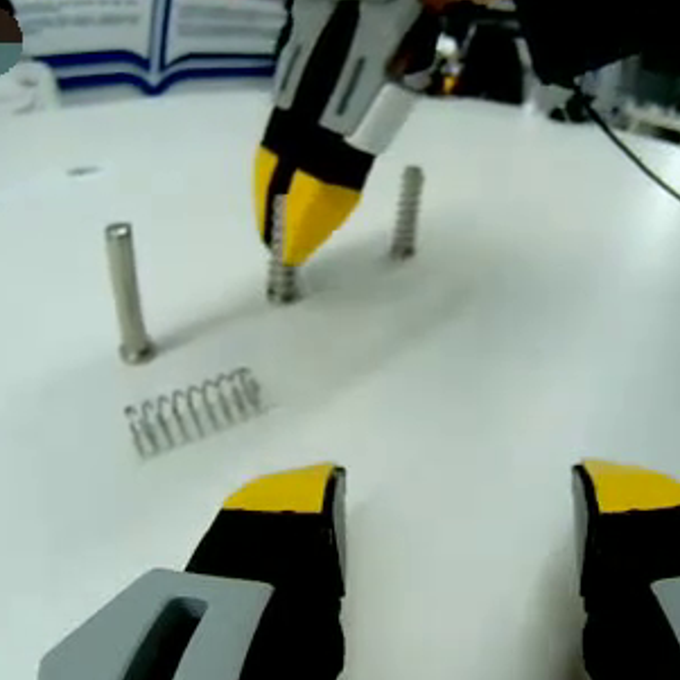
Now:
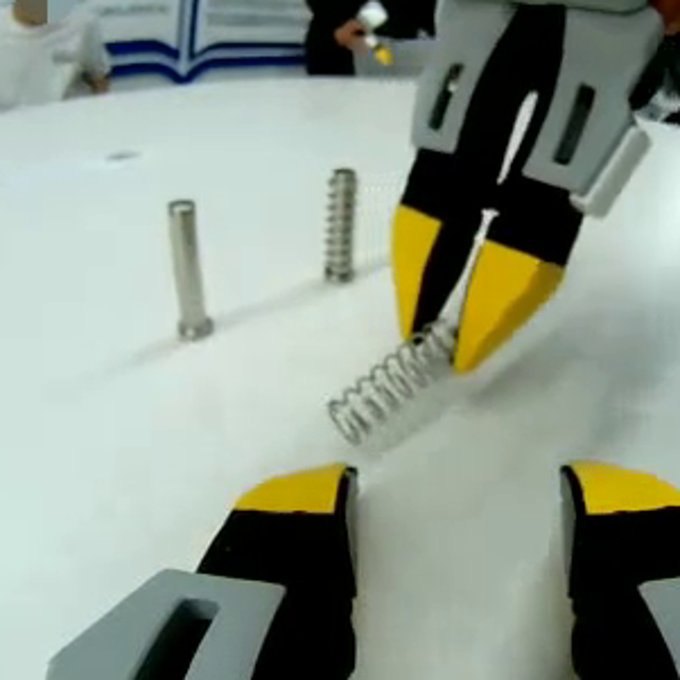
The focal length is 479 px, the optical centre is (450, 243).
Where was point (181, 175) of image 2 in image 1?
[137, 191]
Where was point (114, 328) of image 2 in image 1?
[60, 349]
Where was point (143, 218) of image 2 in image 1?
[91, 238]
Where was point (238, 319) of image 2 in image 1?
[180, 341]
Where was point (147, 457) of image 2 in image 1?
[86, 480]
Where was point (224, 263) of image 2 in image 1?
[171, 283]
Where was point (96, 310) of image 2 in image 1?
[44, 331]
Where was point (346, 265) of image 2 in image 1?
[290, 286]
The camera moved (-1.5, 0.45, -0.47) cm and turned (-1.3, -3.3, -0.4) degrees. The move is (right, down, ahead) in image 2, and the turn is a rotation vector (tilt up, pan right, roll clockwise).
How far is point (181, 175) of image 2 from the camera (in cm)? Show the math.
Same point in image 1: (137, 191)
Lens distortion: too large to triangulate
Estimated depth ≈ 36.4 cm
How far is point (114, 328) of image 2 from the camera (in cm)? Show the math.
Same point in image 1: (60, 349)
Lens distortion: too large to triangulate
Estimated depth ≈ 17.2 cm
